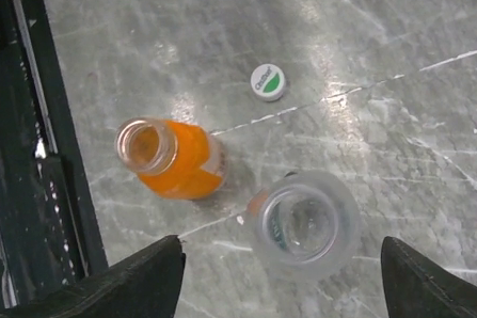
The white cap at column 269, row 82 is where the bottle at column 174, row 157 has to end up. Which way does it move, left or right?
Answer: right
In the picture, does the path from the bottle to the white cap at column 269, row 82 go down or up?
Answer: up
